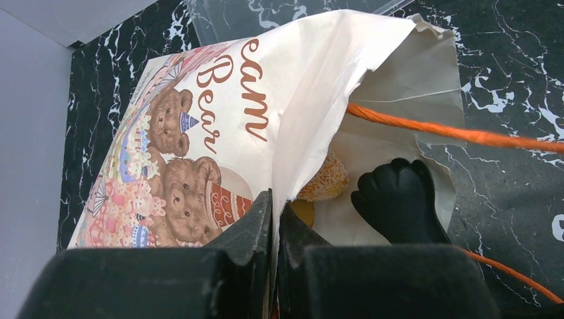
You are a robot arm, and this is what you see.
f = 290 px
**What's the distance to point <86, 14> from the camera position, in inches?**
20.7

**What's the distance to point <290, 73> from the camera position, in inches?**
5.6

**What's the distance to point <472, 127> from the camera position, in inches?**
10.0

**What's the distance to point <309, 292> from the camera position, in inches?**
1.2

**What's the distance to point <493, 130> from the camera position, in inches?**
9.7

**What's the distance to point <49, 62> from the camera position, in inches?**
21.2

